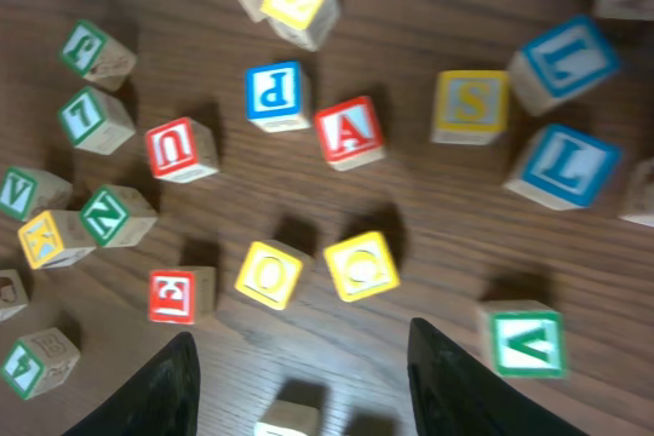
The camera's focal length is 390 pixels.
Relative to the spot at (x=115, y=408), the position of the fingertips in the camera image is higher.
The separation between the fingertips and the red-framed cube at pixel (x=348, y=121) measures 142 millimeters.
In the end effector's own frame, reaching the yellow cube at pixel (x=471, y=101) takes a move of 87 millimeters to the right, 43 millimeters up and 125 millimeters forward.
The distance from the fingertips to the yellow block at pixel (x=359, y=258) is 113 millimeters.
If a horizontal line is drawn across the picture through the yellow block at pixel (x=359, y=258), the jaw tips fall below it.
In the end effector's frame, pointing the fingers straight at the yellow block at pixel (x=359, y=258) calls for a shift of 34 millimeters to the right and 32 millimeters down.
